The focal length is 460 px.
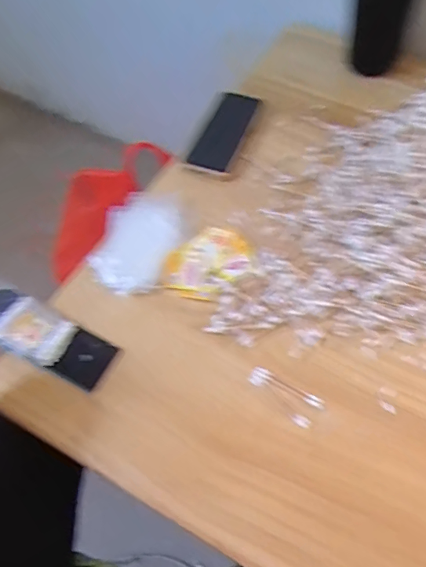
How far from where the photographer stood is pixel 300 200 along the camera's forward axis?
615mm

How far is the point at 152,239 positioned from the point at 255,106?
297mm

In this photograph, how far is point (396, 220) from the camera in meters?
0.529

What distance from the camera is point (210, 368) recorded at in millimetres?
493

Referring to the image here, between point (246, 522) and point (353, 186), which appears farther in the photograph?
point (353, 186)

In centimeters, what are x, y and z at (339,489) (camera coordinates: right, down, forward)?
(12.3, 19.9, 43.4)

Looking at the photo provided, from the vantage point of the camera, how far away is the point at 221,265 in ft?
1.825

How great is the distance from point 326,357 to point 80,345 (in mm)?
268

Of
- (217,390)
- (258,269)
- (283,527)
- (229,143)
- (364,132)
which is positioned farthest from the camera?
(229,143)

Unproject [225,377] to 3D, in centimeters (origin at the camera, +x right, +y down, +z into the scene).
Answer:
(1.3, 10.0, 48.7)

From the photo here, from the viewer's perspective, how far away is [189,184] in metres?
0.656

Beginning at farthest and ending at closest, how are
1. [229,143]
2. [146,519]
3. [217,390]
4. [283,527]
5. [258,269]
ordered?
[146,519], [229,143], [258,269], [217,390], [283,527]

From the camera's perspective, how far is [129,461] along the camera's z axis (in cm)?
45.2

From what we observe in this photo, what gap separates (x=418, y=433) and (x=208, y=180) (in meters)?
0.413

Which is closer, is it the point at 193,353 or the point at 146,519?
the point at 193,353

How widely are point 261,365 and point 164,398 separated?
0.108 meters

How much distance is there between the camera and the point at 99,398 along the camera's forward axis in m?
0.491

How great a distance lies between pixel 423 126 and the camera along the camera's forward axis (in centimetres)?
55.3

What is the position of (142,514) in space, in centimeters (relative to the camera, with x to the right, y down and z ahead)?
(-12.7, 42.1, 83.4)

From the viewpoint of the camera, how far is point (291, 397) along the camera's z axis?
1.554 feet

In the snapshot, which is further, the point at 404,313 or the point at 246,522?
the point at 404,313

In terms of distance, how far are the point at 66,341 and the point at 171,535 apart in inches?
21.01

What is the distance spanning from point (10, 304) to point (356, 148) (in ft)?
1.596
